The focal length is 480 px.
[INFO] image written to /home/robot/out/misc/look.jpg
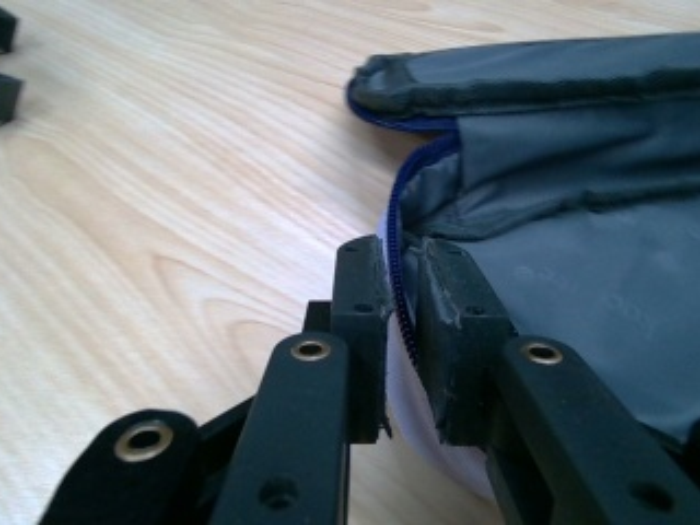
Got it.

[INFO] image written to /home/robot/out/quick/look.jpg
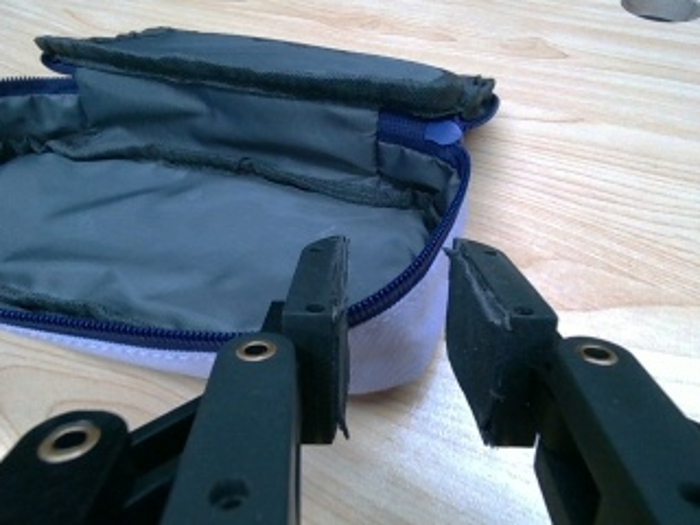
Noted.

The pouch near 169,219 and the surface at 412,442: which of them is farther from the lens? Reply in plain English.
Between the surface at 412,442 and the pouch near 169,219, the one that lies farther from the camera is the pouch near 169,219.

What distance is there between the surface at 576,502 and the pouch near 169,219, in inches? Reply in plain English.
The pouch near 169,219 lies at a distance from the surface at 576,502 of about 7.2 inches.

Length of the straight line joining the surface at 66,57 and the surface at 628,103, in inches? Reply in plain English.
The straight-line distance between the surface at 66,57 and the surface at 628,103 is 10.9 inches.

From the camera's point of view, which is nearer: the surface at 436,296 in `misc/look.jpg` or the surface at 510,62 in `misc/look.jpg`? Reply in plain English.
Of the surface at 436,296 in `misc/look.jpg` and the surface at 510,62 in `misc/look.jpg`, the shallower in depth is the surface at 436,296 in `misc/look.jpg`.

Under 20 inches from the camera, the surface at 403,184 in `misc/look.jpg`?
Yep.

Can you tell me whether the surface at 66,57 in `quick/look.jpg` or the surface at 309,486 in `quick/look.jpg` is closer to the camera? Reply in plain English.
Weighing the surface at 66,57 in `quick/look.jpg` against the surface at 309,486 in `quick/look.jpg` for camera distance, the nearer is the surface at 309,486 in `quick/look.jpg`.

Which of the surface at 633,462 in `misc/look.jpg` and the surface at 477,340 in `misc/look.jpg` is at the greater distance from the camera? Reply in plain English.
For the surface at 633,462 in `misc/look.jpg` versus the surface at 477,340 in `misc/look.jpg`, the deeper object is the surface at 477,340 in `misc/look.jpg`.

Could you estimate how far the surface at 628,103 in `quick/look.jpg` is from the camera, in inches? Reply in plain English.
Seen from the camera, the surface at 628,103 in `quick/look.jpg` lies at a depth of 9.6 inches.

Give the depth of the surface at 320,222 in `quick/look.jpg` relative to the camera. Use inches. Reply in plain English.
The camera is separated from the surface at 320,222 in `quick/look.jpg` by 7.8 inches.

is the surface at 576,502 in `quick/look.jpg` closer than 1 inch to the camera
Nope.

